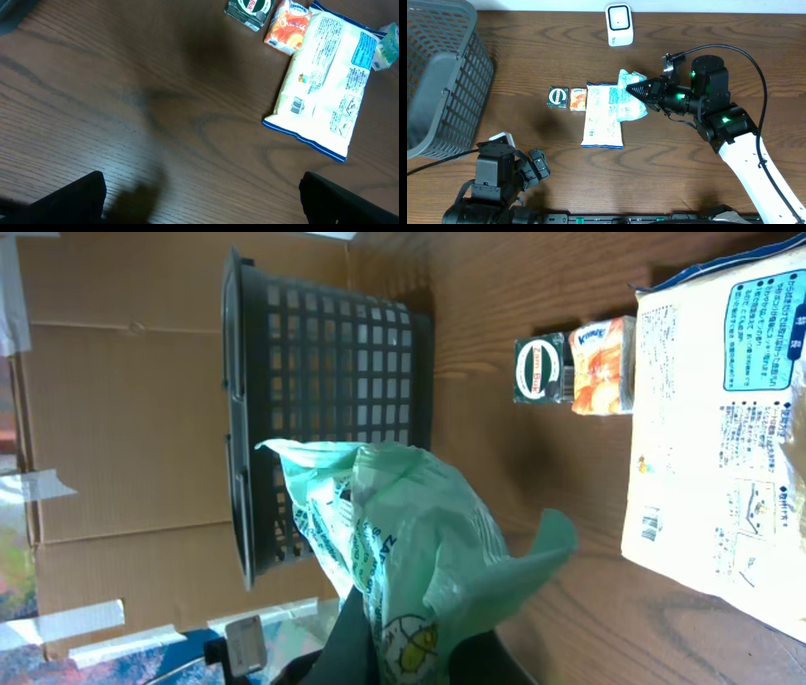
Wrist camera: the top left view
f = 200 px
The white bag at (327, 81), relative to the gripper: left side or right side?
Going by the photo, right.
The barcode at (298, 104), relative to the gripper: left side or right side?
Going by the photo, right.
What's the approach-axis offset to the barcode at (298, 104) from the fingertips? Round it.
Around 20 cm forward.
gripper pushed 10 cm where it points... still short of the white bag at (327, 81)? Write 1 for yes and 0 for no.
1
